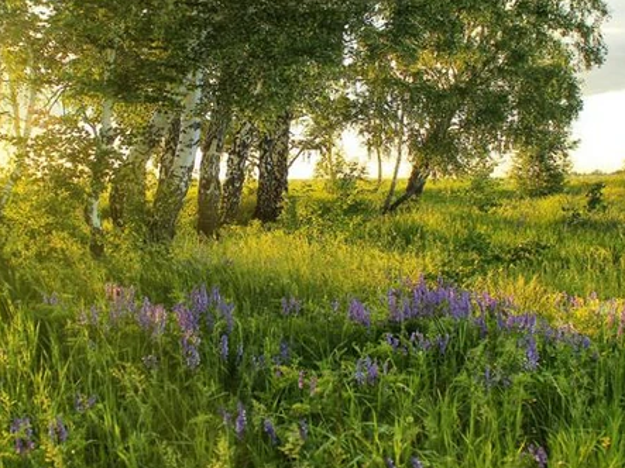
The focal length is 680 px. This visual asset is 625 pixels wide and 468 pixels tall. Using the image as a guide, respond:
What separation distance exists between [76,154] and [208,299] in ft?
12.4

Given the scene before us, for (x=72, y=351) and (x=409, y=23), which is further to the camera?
(x=409, y=23)

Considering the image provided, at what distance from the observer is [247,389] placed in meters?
3.72

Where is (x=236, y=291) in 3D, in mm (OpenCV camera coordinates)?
(-681, 512, 6176)

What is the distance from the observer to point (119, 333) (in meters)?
4.42

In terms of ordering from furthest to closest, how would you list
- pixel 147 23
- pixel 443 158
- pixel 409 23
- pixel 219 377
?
pixel 443 158
pixel 409 23
pixel 147 23
pixel 219 377

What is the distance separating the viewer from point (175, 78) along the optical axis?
10.1 metres

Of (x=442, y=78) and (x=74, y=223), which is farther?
(x=442, y=78)

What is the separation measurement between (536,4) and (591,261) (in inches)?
466

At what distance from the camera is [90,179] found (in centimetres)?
799

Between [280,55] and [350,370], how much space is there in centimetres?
811

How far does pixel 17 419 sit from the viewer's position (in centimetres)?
314

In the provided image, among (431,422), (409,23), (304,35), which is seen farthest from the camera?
(409,23)

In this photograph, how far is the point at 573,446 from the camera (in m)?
2.81

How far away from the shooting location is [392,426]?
3.29 meters

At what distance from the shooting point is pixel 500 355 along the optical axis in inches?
163

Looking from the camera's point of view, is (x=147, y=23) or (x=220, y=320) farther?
(x=147, y=23)

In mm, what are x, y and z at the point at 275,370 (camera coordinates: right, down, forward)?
(-216, 809, 4086)

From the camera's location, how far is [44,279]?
20.4 feet

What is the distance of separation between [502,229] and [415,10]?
471 cm

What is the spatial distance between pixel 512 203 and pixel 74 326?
17127 mm

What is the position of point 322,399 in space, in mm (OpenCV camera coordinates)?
(51, 832, 3448)

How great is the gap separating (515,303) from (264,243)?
5.53 m
